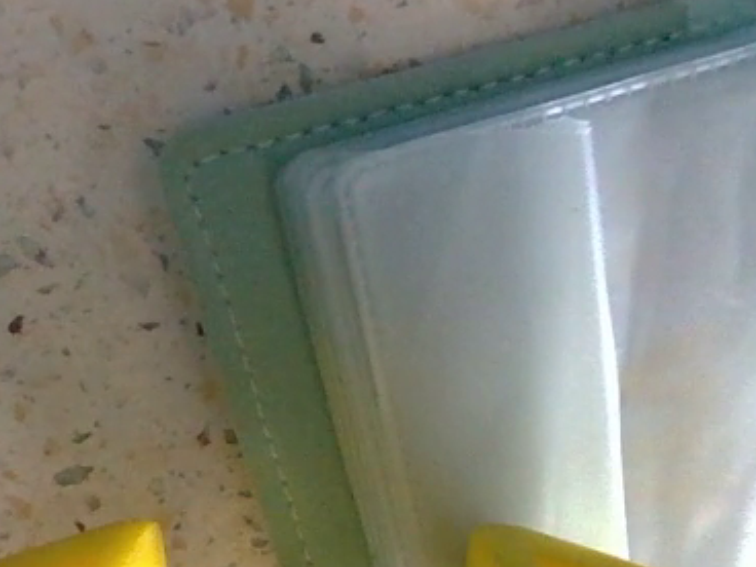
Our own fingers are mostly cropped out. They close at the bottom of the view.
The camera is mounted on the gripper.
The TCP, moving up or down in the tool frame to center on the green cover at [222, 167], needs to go 1.7in up.
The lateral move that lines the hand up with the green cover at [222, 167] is 0.4in left.
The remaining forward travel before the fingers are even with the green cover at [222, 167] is 0.6in.
